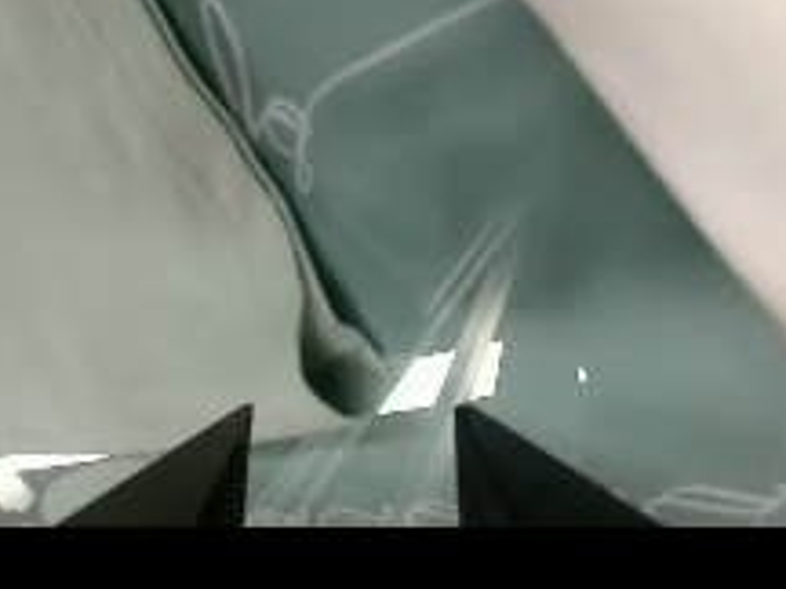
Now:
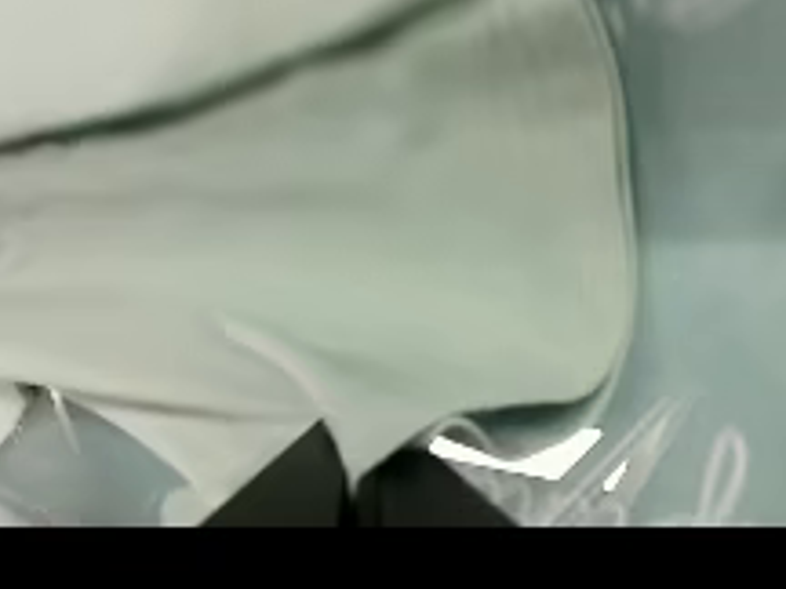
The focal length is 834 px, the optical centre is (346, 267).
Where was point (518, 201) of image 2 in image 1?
out of view
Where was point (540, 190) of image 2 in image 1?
out of view
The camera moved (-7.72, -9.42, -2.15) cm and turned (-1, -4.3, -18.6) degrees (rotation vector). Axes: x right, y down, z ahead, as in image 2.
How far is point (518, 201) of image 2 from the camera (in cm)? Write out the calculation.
Same point in image 1: out of view, so can't triangulate
Estimated depth ≈ 20.4 cm
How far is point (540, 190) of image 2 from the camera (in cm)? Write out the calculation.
Same point in image 1: out of view, so can't triangulate
Estimated depth ≈ 20.1 cm
